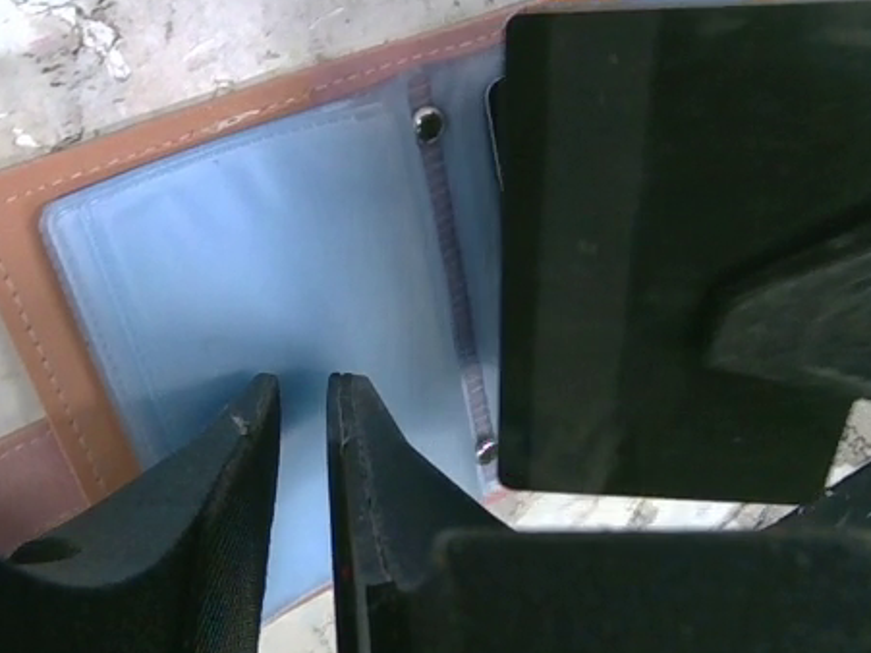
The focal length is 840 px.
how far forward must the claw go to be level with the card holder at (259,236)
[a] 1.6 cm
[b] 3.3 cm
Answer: a
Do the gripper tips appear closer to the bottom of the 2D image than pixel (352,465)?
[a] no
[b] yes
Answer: a
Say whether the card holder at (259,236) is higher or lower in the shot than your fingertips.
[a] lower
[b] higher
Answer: b
